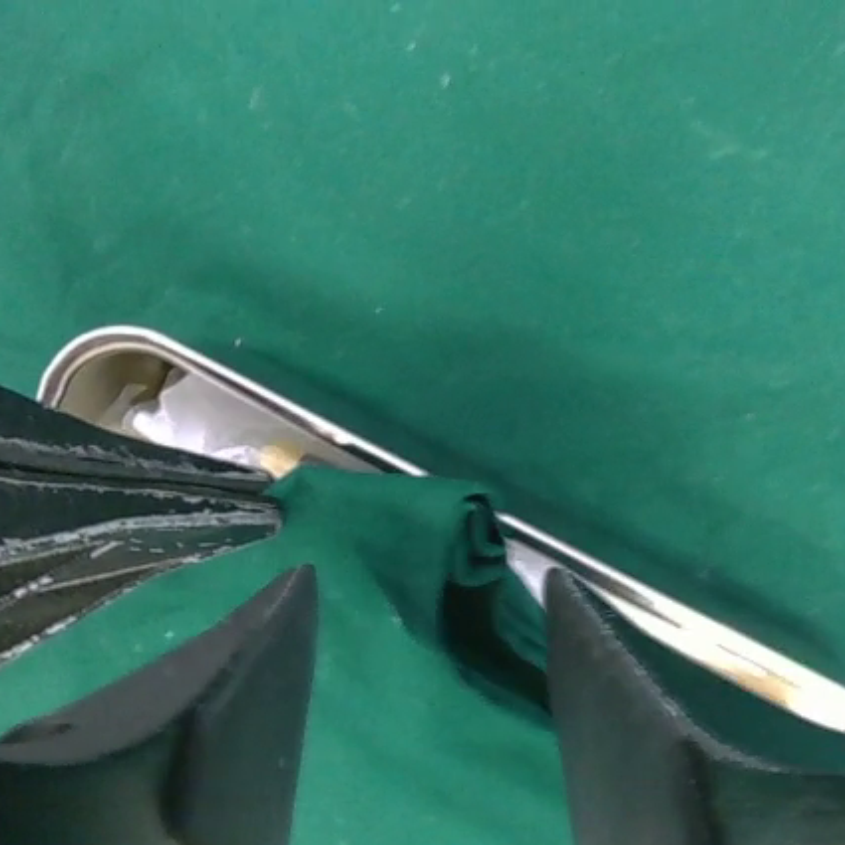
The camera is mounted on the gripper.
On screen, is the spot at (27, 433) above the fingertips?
yes
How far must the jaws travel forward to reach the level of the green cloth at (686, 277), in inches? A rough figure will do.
3
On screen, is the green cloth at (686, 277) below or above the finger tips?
above
